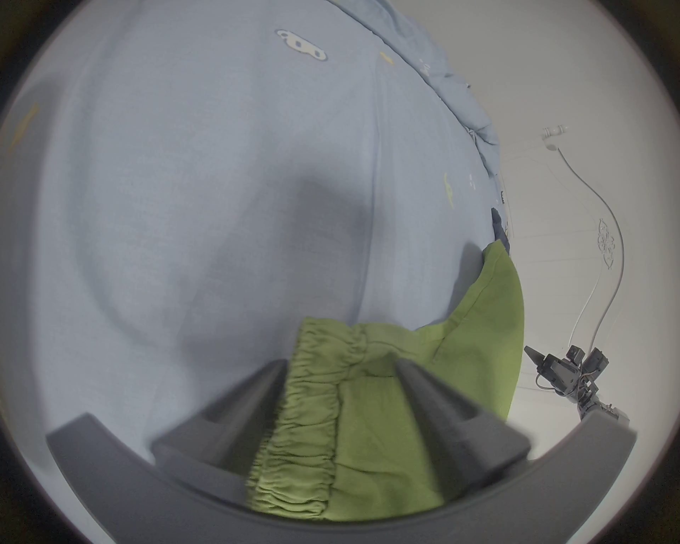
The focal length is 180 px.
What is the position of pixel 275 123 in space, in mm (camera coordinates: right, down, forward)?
(-36, -82, 80)

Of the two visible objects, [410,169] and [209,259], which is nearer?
[209,259]

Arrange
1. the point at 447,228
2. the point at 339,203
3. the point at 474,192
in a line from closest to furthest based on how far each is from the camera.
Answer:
the point at 339,203
the point at 447,228
the point at 474,192

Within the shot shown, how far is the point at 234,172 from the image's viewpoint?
6.9 centimetres

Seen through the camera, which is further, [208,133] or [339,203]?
[339,203]

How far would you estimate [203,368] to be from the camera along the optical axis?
0.192 ft

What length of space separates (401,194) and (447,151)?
214mm

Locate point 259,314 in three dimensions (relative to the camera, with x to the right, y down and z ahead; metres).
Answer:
(-0.035, 0.018, 0.075)

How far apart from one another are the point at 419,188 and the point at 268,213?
0.500ft

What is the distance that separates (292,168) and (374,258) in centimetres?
7.3

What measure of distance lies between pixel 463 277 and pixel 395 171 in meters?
0.181

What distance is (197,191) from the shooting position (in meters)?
0.060

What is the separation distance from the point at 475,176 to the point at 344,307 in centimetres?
52.4

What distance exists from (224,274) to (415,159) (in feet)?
0.667

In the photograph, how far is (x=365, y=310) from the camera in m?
0.112

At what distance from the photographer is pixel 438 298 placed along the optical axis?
17.6 cm

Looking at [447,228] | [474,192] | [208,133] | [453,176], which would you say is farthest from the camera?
[474,192]

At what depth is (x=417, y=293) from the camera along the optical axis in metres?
0.149

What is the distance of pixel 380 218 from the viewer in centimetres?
12.5

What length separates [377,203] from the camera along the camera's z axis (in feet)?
0.408

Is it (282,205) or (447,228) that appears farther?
(447,228)

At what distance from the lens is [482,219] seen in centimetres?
35.8

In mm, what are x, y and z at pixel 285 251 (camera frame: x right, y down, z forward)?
(-26, -10, 83)
